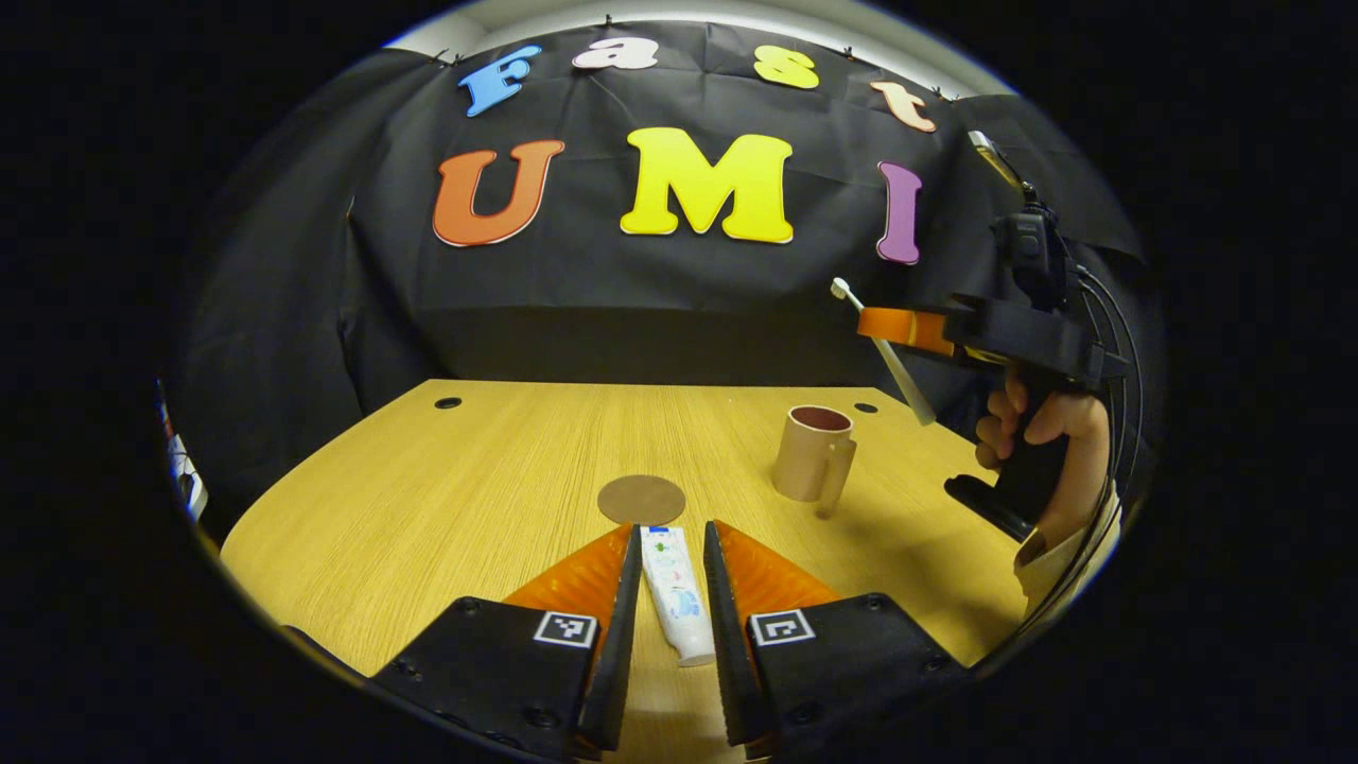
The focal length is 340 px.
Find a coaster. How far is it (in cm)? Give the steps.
Position in the image: (639, 500)
Opposite edges: (597, 499), (684, 499)
Size in pixels = 684 - 597 = 87 px
Physical size ≈ 8.8 cm
Distance = focal length × physical size / size in pixels = 340 × 8.8 / 87 = 34.4 cm
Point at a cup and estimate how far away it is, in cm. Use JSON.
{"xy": [818, 447], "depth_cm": 29.9}
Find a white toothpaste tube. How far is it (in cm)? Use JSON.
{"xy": [691, 617], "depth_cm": 17.1}
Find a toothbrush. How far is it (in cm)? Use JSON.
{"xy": [921, 412], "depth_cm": 18.4}
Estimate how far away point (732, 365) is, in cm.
67.5
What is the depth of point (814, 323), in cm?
66.0
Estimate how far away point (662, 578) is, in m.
0.205
